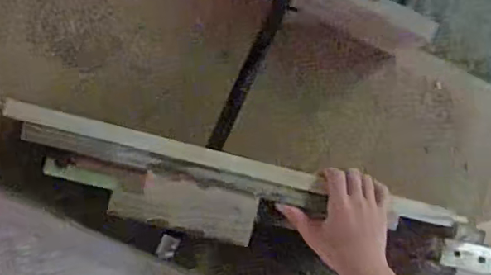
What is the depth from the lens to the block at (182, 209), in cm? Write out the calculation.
Edges: (112, 191), (254, 223)
Real span across the view ≈ 18.6 cm
Span in pixels = √((254 − 112)² + (223 − 191)²) = 146 px
Focal length ≈ 540 px
Depth = focal length × real span ÷ span in pixels = 540 × 18.6 ÷ 146 = 68.8 cm
